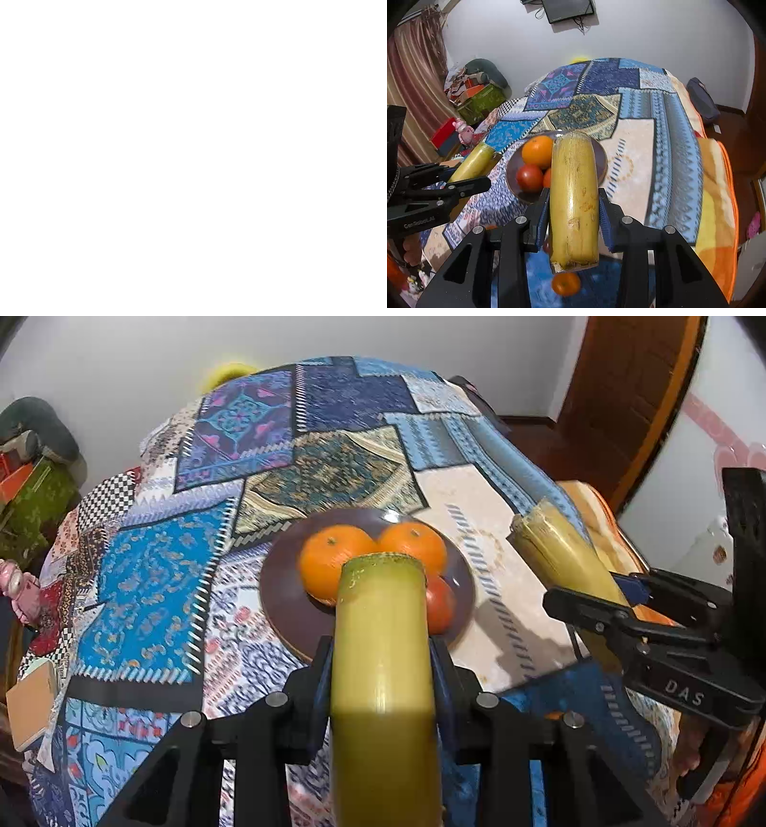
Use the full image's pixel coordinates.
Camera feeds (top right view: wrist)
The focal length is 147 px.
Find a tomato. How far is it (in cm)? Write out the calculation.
Position in the image: (529, 178)
Endpoints: (528, 193), (530, 165)
Size in the image = √((530 - 528)² + (193 - 165)²) = 28 px
True size ≈ 4.5 cm
Distance from the camera = focal length × true size / size in the image = 147 × 4.5 / 28 = 23.6 cm
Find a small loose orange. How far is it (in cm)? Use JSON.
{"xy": [566, 283], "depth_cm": 11.8}
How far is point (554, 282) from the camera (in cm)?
12.5
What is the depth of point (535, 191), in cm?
22.5
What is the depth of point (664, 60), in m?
0.911
